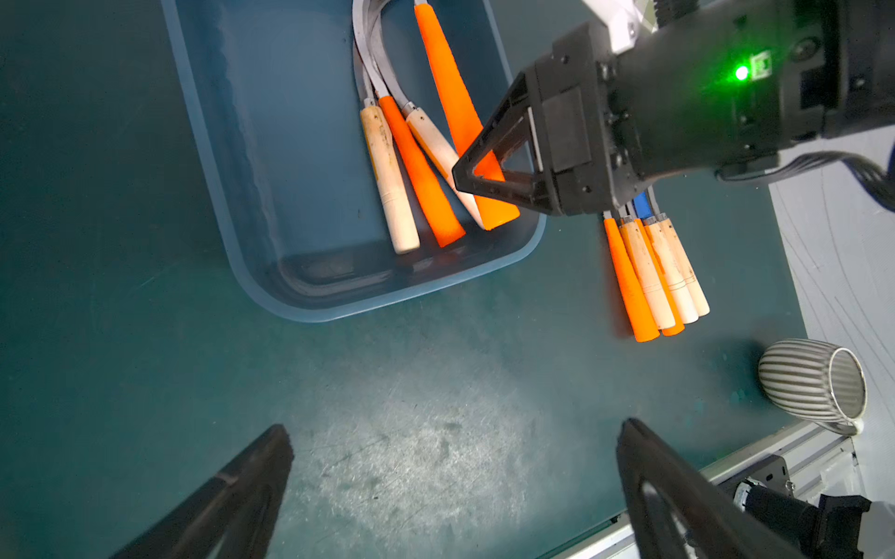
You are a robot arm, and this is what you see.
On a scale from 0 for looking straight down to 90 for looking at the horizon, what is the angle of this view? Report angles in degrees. 22°
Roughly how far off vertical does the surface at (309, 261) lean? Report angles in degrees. 90°
